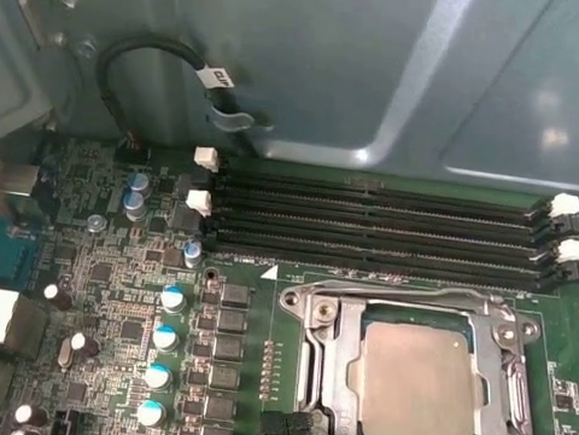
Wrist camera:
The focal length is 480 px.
<question>Can you tell how far pixel (285, 169) is from the camera? [centimeters] Digits only.</question>
<answer>21.2</answer>
<question>Please report the distance between the lens and pixel (133, 81). [centimeters] Digits only.</question>
<answer>17.8</answer>
<question>what is distance of pixel (509, 3) to the camera
[centimeters] Digits only.</question>
<answer>14.2</answer>
<question>depth check: pixel (565, 48) vs pixel (455, 117), which is farther</question>
<answer>pixel (455, 117)</answer>
